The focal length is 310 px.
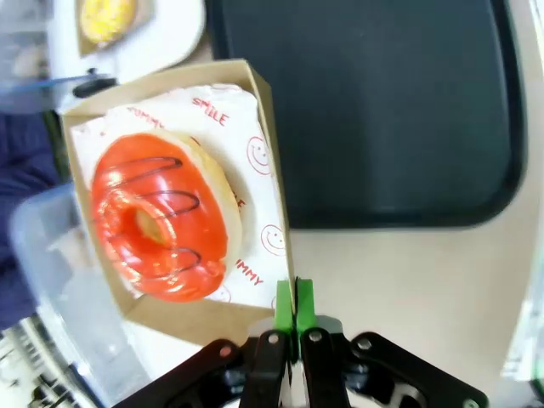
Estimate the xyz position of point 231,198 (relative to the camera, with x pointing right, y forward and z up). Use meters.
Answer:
(-0.018, 0.134, 0.004)

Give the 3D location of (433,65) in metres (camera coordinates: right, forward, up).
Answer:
(0.130, 0.207, 0.116)

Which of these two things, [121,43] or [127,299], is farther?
[121,43]

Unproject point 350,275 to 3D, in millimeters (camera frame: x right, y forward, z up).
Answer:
(80, 301, -68)

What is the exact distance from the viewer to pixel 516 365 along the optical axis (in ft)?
0.820

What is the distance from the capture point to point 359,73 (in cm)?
23.4

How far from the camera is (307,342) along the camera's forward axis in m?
0.097

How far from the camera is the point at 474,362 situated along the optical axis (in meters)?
0.272

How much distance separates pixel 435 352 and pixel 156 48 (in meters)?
0.461

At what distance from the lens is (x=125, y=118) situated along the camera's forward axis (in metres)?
0.142

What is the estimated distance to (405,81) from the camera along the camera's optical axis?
22.1 centimetres

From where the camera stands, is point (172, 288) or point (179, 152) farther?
point (172, 288)

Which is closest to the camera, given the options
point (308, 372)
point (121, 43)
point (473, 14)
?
point (308, 372)

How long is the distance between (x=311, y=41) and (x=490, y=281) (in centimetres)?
28.0

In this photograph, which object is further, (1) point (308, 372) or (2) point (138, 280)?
(2) point (138, 280)

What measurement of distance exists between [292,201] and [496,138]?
0.652 ft

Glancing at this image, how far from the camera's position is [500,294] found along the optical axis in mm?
240

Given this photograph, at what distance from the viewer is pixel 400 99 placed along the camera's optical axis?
0.747ft

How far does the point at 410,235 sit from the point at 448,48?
16.7 cm

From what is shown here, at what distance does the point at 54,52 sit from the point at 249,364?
53.1 centimetres

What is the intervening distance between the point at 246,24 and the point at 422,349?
0.387 meters

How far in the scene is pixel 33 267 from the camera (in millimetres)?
227

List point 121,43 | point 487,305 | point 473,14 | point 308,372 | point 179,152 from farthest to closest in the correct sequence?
point 121,43 > point 487,305 > point 473,14 > point 179,152 > point 308,372
